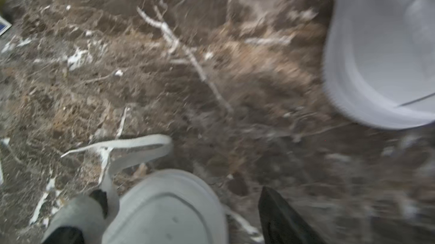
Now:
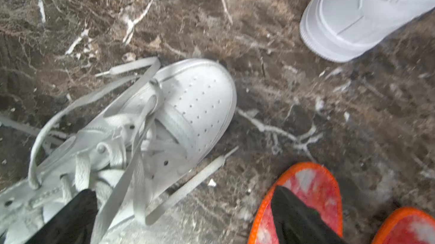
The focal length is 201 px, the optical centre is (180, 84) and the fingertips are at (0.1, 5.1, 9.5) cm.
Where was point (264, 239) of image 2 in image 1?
out of view
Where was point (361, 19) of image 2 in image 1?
out of view
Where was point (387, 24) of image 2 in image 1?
out of view
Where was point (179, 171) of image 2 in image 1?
out of view
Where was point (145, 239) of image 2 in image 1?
out of view
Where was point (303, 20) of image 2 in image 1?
[330, 82]
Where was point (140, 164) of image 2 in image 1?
out of view
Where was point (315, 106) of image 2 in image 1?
[404, 211]
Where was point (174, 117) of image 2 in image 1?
out of view
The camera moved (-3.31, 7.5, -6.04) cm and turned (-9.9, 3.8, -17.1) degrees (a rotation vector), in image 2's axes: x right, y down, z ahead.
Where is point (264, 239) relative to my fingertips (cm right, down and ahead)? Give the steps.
Same point in image 1: out of view, so can't triangulate
Depth by eye ≈ 18.6 cm
Right of the camera ≈ 7.8 cm
Down from the camera ≈ 13.5 cm
From the fingertips = (right, down, depth) - fingertips = (7.8, 13.5, 18.6) - (0.1, 5.1, 9.5) = (7.7, 8.4, 9.1) cm
Would the fingertips close on that exact spot? no
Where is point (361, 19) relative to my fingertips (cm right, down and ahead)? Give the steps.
Same point in image 1: out of view, so can't triangulate
Depth by eye ≈ 17.1 cm
Right of the camera ≈ 15.5 cm
Down from the camera ≈ -5.2 cm
From the fingertips = (right, down, depth) - fingertips = (15.5, -5.2, 17.1) - (0.1, 5.1, 9.5) = (15.4, -10.3, 7.6) cm
Would the fingertips close on that exact spot? no
